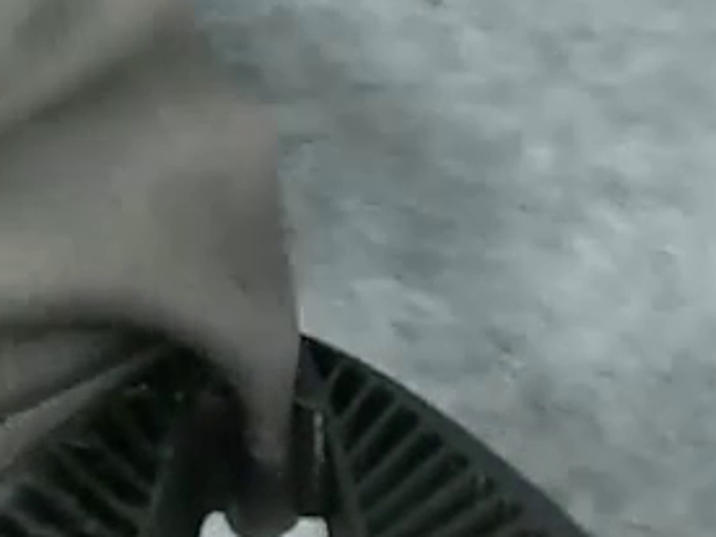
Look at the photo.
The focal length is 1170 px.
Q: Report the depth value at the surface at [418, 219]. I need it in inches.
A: 6.0
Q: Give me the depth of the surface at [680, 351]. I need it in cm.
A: 16.0
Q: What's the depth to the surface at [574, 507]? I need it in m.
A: 0.161
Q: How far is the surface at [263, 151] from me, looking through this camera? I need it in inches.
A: 5.5
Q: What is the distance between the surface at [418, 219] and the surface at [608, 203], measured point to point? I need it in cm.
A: 2.5
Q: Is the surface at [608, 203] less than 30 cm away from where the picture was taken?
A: yep
